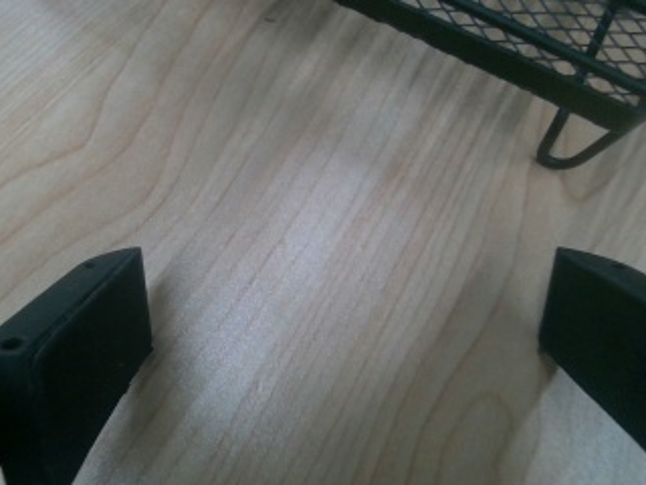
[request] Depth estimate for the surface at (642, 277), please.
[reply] Close to 7.5cm.
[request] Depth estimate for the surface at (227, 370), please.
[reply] Close to 9.5cm.
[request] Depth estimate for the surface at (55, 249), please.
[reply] Close to 10.3cm.
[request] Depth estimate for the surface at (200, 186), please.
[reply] Close to 11.1cm.
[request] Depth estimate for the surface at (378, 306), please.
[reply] Close to 10.2cm.
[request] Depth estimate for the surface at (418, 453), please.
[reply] Close to 9.1cm.
